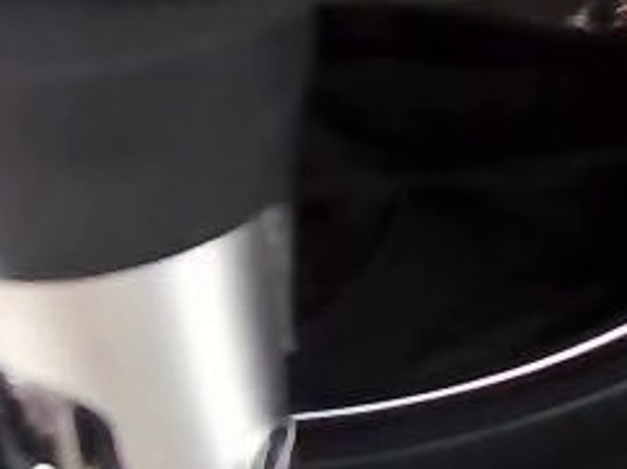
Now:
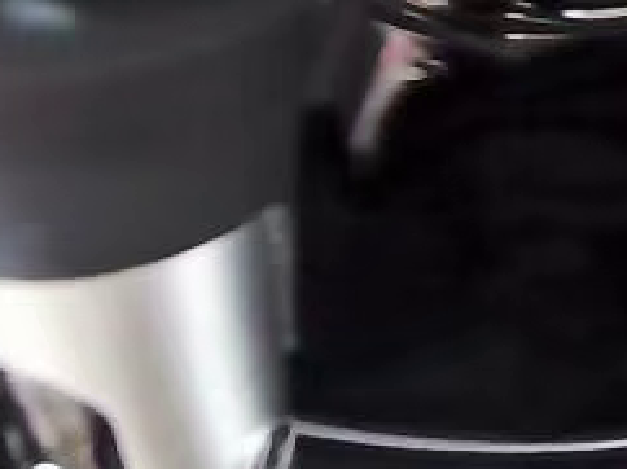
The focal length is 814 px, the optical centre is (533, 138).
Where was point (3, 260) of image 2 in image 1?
on the gripper
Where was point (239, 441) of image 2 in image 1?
on the gripper
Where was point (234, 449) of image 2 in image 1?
on the gripper
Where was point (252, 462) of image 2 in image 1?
on the gripper
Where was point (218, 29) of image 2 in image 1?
on the gripper
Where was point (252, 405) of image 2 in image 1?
on the gripper
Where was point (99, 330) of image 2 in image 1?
on the gripper
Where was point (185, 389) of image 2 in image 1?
on the gripper
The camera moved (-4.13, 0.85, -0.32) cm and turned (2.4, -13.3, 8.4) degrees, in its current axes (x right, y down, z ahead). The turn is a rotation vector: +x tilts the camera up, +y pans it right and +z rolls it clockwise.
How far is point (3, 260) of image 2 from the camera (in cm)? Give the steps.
In image 1: it moves with the camera, so can't triangulate
Estimated depth ≈ 6.5 cm
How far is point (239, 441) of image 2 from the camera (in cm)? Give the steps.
In image 1: it moves with the camera, so can't triangulate
Estimated depth ≈ 8.4 cm
